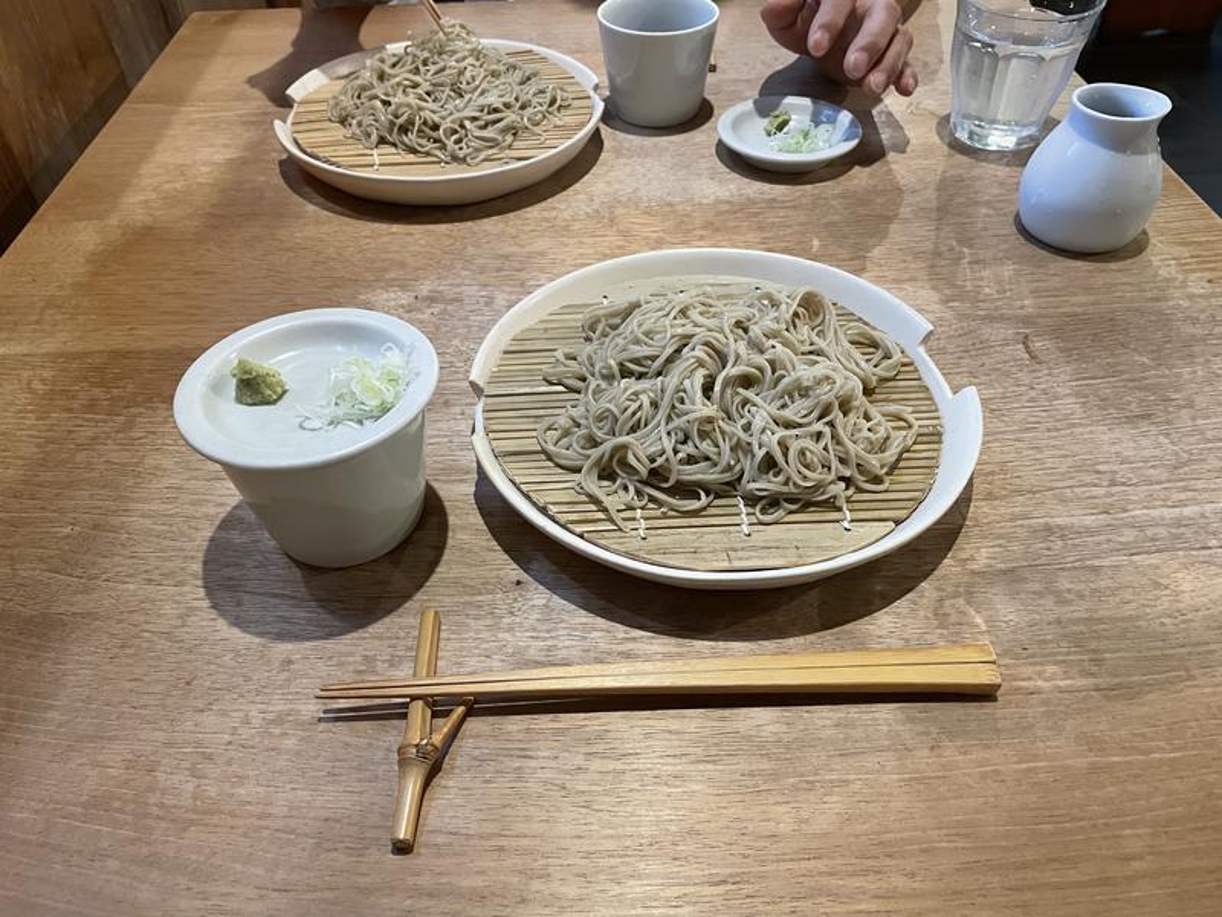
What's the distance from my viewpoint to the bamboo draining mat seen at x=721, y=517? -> The bamboo draining mat seen at x=721, y=517 is at a depth of 429 mm.
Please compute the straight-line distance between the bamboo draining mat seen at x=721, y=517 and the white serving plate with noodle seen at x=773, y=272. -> As the crow flies, the bamboo draining mat seen at x=721, y=517 to the white serving plate with noodle seen at x=773, y=272 is 158 mm.
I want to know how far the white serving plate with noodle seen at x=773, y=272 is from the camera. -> In this image, the depth of the white serving plate with noodle seen at x=773, y=272 is roughly 537 mm.
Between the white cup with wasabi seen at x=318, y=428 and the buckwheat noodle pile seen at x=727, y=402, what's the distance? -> The segment joining the white cup with wasabi seen at x=318, y=428 and the buckwheat noodle pile seen at x=727, y=402 has a length of 162 mm.
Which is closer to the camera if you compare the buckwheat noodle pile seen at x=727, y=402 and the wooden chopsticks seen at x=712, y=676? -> Of the two, the buckwheat noodle pile seen at x=727, y=402 and the wooden chopsticks seen at x=712, y=676, the one nearest the camera is the wooden chopsticks.
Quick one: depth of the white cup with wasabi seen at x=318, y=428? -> The picture puts the white cup with wasabi seen at x=318, y=428 at a depth of 397 mm.
